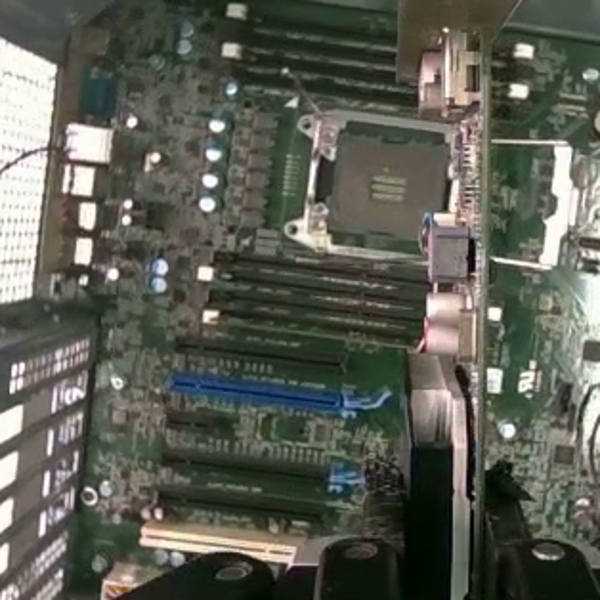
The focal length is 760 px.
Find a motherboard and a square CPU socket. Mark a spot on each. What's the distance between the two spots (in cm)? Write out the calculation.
Motherboard: pixel (268, 199), depth ≈ 39.7 cm
Square CPU socket: pixel (388, 184), depth ≈ 39.7 cm
Offset across the image ≈ 6.4 cm
Depth offset = 39.7 − 39.7 = 0.0 cm
Distance = √(offset across the image² + depth offset²) = √(6.4² + 0.0²) = 6.4 cm
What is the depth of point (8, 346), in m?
0.299
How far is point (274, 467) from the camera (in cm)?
40.3
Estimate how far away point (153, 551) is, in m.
0.404
